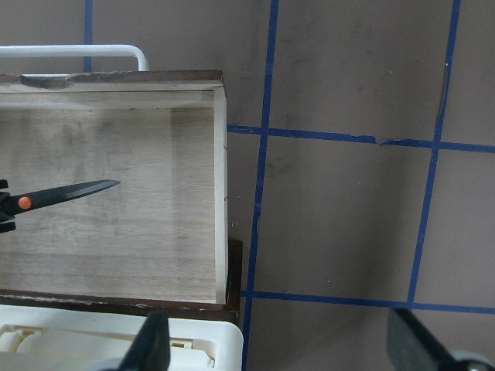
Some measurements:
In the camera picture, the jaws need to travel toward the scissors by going up.
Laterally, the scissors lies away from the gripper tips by 22.3 centimeters left.
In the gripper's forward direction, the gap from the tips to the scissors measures 16.1 centimeters.
